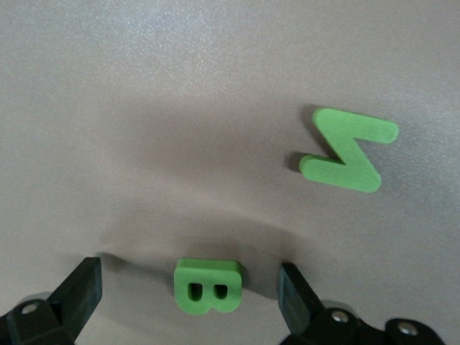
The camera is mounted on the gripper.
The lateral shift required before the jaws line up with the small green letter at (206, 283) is 9 mm right.
